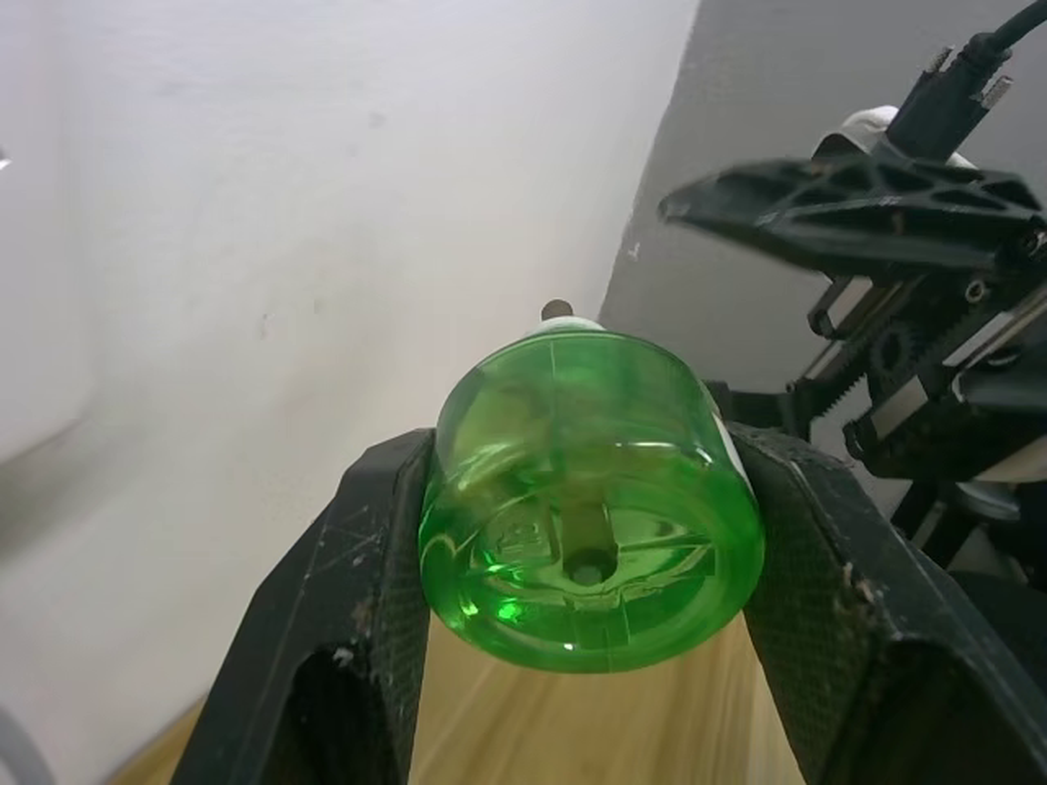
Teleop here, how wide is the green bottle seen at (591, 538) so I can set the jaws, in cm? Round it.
approximately 4 centimeters
